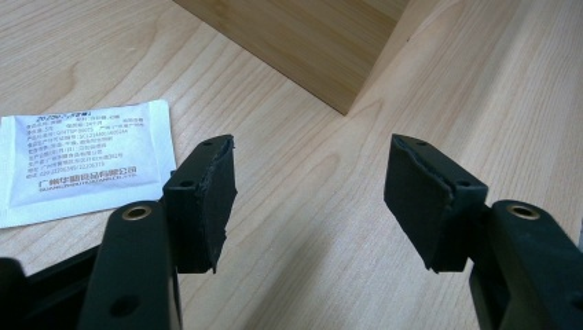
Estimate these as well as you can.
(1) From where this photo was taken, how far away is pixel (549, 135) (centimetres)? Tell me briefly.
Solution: In camera coordinates, pixel (549, 135) has a depth of 18.4cm.
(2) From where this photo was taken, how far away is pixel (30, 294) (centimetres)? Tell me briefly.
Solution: In camera coordinates, pixel (30, 294) has a depth of 5.7cm.
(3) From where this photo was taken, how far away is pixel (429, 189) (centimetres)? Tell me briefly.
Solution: In camera coordinates, pixel (429, 189) has a depth of 7.7cm.
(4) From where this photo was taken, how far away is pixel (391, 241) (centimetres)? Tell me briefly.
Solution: In camera coordinates, pixel (391, 241) has a depth of 13.5cm.
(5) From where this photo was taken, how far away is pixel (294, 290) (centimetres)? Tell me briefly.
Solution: In camera coordinates, pixel (294, 290) has a depth of 11.9cm.
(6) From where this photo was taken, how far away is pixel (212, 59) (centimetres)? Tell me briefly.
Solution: In camera coordinates, pixel (212, 59) has a depth of 16.6cm.
